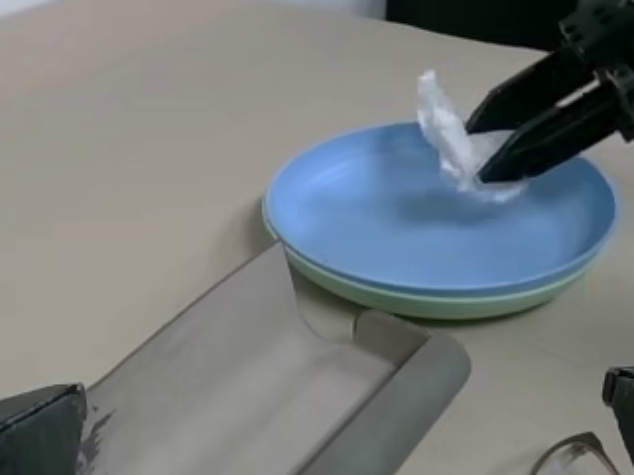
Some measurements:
### Say whether pixel (186,440) sits closer to the lens than pixel (605,111) does.
[A] Yes
[B] No
A

### Say whether pixel (188,217) sits closer to the lens than pixel (282,412) does.
[A] No
[B] Yes
A

### Say whether pixel (361,359) sits closer to the lens than pixel (585,190) does.
[A] Yes
[B] No
A

### What depth would a depth sensor at the camera report for pixel (298,432)?
[A] 30.8cm
[B] 60.6cm
[C] 15.6cm
[D] 7.9cm
A

